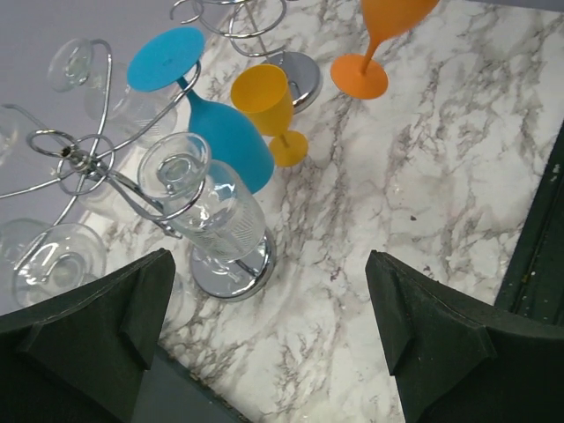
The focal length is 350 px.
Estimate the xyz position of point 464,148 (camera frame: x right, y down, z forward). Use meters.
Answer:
(0.287, -0.107, 0.547)

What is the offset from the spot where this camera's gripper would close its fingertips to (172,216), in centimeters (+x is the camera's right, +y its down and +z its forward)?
(-6.9, -1.9, 8.4)

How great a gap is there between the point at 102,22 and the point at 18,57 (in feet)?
0.505

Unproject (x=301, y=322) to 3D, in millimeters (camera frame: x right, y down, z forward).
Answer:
(25, 159, 513)

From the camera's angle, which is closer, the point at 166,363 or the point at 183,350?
the point at 166,363

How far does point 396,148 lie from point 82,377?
56.7cm

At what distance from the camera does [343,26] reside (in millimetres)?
706

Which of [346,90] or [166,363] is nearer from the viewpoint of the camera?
[346,90]

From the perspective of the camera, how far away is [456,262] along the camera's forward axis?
48.9cm

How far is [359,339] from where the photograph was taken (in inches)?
19.09

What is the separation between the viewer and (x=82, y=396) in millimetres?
85

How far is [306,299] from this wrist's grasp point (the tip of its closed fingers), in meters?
0.393

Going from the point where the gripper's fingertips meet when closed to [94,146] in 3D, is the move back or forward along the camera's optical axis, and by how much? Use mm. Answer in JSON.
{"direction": "forward", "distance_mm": 148}

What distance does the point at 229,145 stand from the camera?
353 mm

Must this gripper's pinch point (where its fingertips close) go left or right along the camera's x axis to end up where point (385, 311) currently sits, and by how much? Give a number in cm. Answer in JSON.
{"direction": "right", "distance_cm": 4.5}

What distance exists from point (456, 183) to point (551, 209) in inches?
5.07

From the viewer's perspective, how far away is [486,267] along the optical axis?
0.477 m

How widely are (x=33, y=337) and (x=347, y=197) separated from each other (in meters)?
0.524

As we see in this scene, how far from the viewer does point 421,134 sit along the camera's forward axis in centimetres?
57.5

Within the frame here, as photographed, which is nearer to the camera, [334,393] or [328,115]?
[334,393]

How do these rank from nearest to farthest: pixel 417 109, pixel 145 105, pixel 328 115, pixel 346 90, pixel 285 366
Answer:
1. pixel 145 105
2. pixel 346 90
3. pixel 285 366
4. pixel 417 109
5. pixel 328 115

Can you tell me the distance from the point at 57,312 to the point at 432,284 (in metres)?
0.101

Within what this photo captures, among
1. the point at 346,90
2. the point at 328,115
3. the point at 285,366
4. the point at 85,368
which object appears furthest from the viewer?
the point at 328,115

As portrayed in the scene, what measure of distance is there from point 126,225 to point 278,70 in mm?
410

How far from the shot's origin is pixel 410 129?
58.3 centimetres

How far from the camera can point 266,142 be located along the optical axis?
0.648 metres

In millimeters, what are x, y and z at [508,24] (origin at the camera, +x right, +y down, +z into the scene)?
(399, -343, 611)
